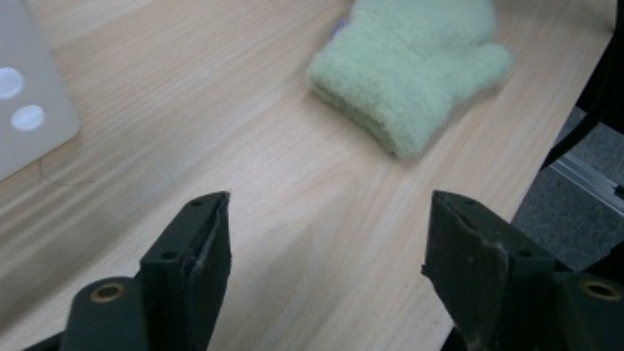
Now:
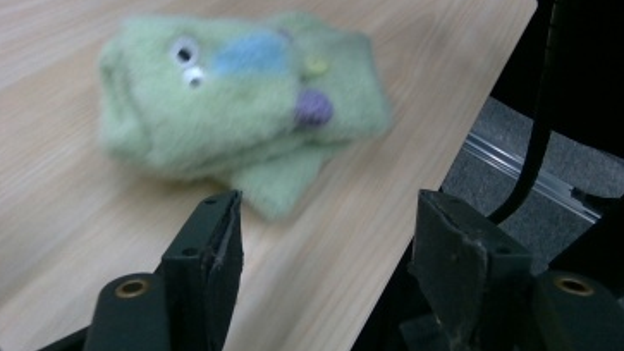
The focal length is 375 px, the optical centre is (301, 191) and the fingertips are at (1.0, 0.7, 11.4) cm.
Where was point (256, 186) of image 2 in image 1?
[403, 121]
